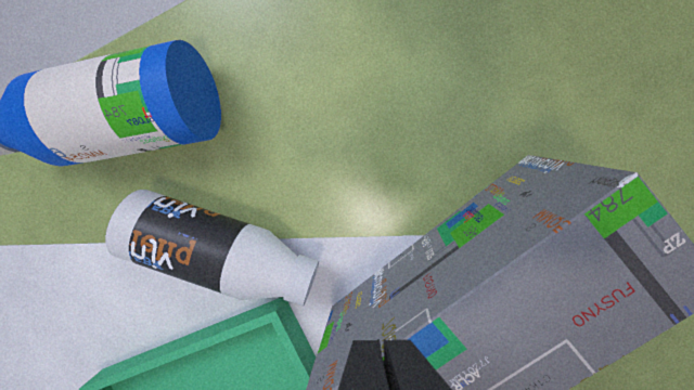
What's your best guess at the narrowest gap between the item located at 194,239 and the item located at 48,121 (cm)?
2.3 cm
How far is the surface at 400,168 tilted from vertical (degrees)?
90°
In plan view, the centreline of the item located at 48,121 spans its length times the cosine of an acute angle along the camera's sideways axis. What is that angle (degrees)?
10°
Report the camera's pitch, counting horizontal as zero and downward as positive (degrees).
78°
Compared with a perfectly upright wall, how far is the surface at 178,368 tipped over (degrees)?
90°
